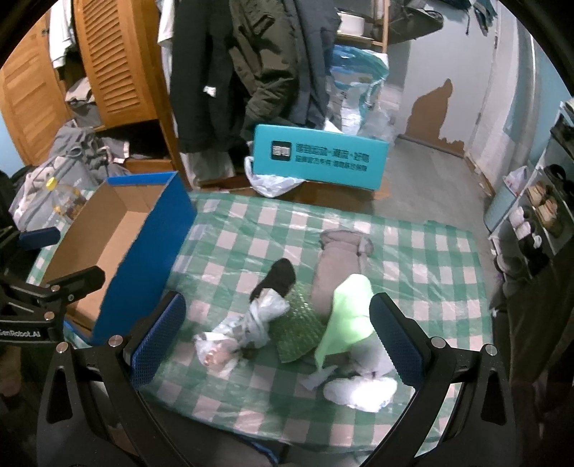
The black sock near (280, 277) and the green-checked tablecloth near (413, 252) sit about 26.1 centimeters from each other.
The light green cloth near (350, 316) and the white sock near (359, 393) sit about 10.7 centimeters from each other.
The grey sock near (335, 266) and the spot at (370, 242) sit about 7.6 centimeters from each other.
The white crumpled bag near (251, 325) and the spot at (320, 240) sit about 19.7 centimeters from each other.
